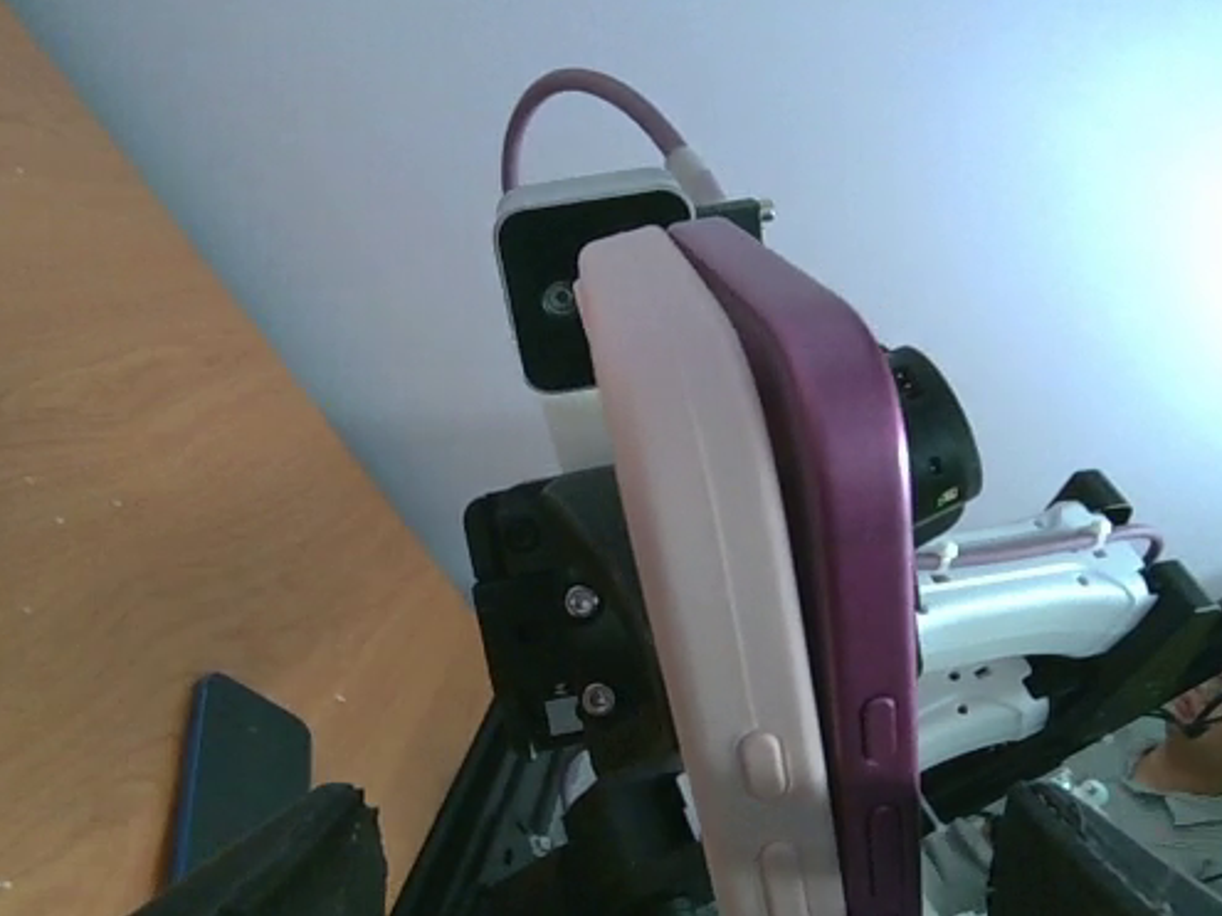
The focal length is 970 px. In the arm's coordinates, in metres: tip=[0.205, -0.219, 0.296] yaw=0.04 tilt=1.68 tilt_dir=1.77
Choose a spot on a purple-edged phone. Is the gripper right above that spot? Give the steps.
Purple-edged phone: at (820, 374)
Where the gripper would land: (687, 842)
Offset right in the picture: about -0.031 m, ignoring height (the point only appears right of the landing spot because of the viewpoint)
Offset up in the picture: about -0.004 m
Picture right, in the arm's axes = (cos(yaw), sin(yaw)) = (cos(0.04), sin(0.04)) = (0.999, 0.040)
Picture up, in the arm's axes = (-sin(yaw), cos(yaw)) = (-0.040, 0.999)
Move = offset right * picture right + offset up * picture up = -0.031 * (0.999, 0.040) + (-0.004) * (-0.040, 0.999) = (-0.031, -0.005) m
Goal = tip + move = (0.205, -0.219) + (-0.031, -0.005) = (0.174, -0.224) m
Distance to move = sqrt((-0.031)^2 + (-0.005)^2) = 0.031 m
Lined up (within 0.02 m)? 0.031 >= 0.02, so no
